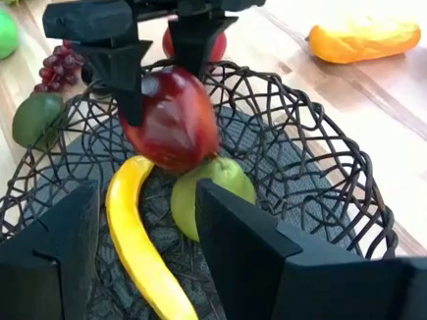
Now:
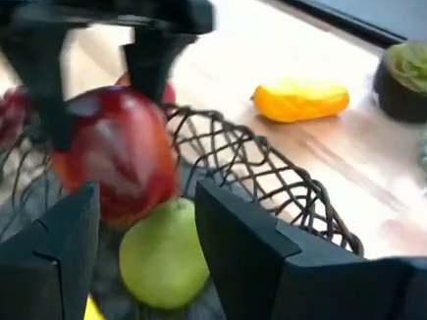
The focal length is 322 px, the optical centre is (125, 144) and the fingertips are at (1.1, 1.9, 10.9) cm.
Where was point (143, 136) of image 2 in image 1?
[193, 111]
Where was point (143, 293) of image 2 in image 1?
[187, 228]
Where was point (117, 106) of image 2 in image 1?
[173, 88]
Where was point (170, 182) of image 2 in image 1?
[215, 146]
